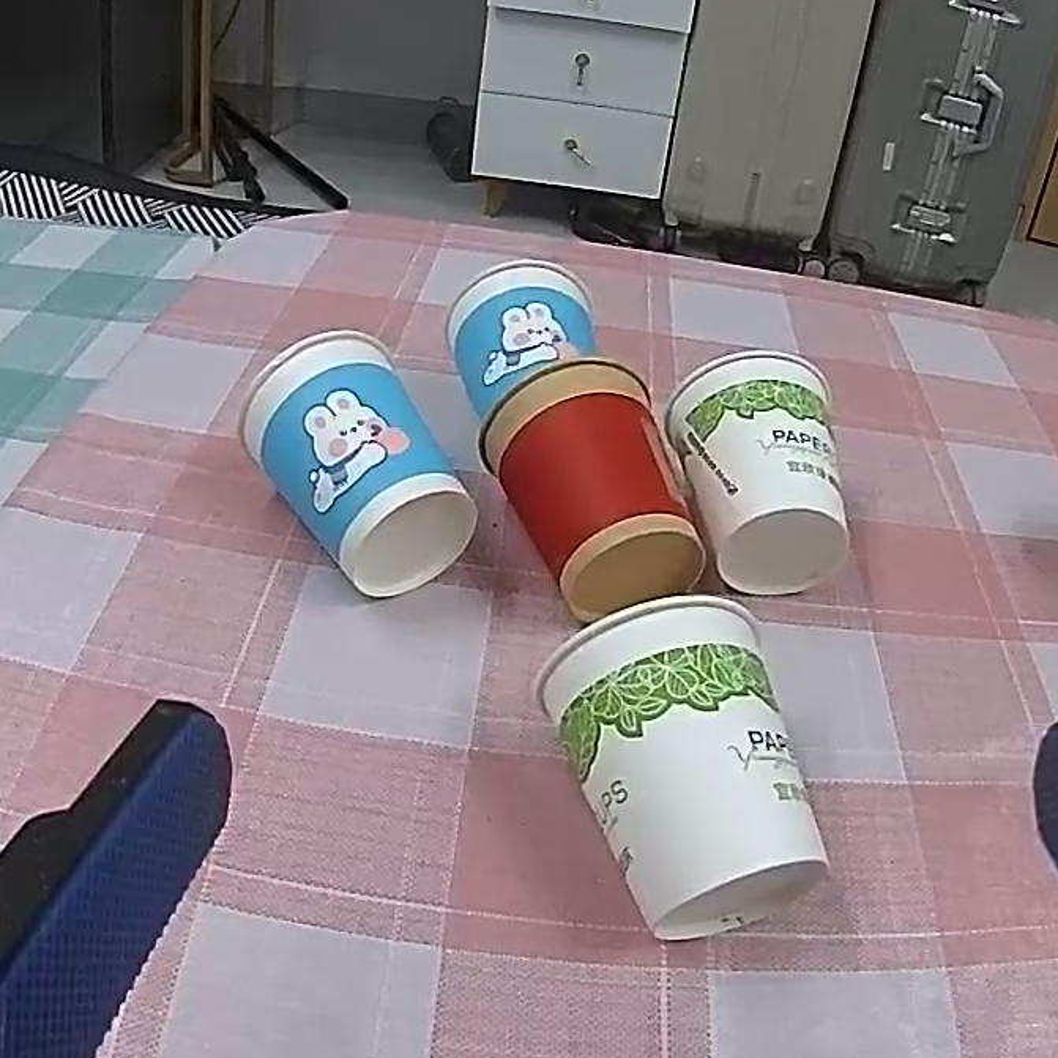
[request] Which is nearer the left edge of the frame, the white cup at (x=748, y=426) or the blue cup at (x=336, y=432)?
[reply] the blue cup
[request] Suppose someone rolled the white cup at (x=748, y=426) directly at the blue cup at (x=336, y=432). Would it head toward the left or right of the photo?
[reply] left
